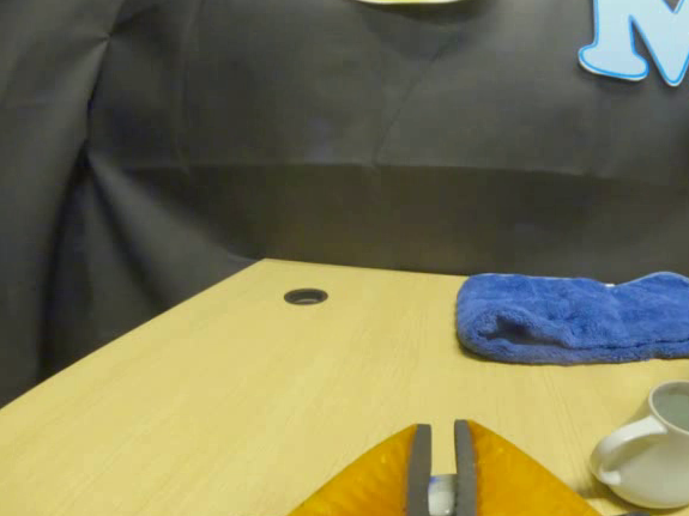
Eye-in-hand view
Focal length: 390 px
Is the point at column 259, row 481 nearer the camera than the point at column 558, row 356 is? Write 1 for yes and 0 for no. 1
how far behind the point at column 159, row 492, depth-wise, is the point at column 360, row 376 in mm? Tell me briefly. 147 millimetres behind.
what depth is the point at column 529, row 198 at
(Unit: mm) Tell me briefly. 534 millimetres or so.
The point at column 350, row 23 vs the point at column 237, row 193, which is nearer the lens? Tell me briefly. It's the point at column 350, row 23.
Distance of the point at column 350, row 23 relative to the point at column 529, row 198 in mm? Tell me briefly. It's about 435 millimetres.
